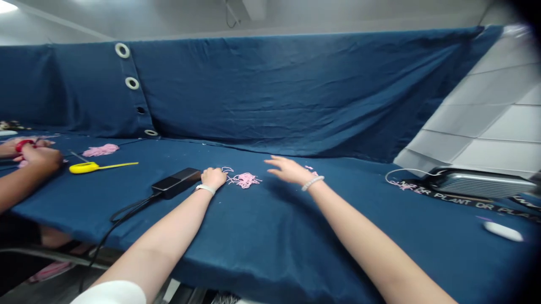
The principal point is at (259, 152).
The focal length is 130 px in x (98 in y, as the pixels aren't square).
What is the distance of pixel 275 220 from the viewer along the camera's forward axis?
0.32 metres

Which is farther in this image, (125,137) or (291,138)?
(125,137)

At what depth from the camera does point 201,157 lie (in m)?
0.66

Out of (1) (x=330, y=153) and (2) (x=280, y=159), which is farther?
(1) (x=330, y=153)

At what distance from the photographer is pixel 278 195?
410 millimetres

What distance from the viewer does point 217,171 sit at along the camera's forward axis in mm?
468

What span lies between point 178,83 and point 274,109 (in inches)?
20.43

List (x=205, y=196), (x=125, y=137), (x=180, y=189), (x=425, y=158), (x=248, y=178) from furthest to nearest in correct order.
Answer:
(x=125, y=137)
(x=425, y=158)
(x=248, y=178)
(x=180, y=189)
(x=205, y=196)

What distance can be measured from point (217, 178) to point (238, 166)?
0.18 meters

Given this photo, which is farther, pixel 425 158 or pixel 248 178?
pixel 425 158

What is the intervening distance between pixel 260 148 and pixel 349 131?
0.47m

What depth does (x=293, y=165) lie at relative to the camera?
0.35 metres

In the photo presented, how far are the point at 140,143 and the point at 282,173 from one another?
952mm

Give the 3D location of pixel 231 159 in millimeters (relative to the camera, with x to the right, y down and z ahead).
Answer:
(-141, 49, 664)

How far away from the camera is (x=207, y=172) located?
0.46 meters

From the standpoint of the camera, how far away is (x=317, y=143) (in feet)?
2.28

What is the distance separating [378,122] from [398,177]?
0.34m

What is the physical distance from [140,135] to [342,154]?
1276mm

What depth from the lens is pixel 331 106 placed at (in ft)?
2.02

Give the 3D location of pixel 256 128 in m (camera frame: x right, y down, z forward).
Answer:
(-0.019, -0.171, 0.732)

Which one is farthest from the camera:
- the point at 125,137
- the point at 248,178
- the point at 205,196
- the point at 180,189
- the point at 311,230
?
the point at 125,137

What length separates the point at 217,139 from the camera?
37.09 inches

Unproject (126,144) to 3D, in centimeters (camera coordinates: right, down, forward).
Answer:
(-80.8, -6.1, 80.8)
